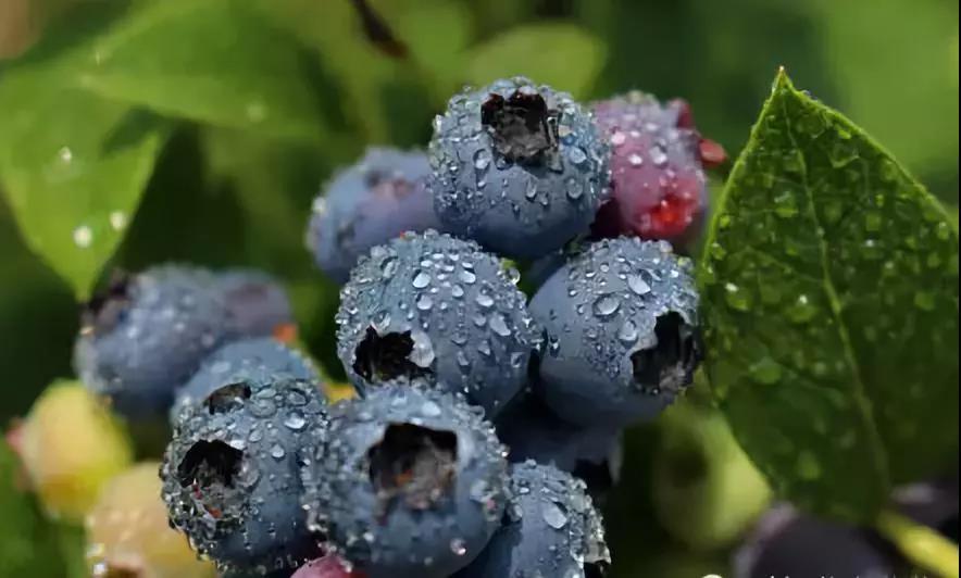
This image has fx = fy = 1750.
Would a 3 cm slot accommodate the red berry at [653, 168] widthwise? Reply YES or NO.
YES
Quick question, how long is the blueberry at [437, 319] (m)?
0.015
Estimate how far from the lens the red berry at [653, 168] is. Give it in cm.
13.8
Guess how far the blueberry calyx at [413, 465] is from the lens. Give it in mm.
118
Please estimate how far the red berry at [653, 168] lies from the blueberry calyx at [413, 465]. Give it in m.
0.035
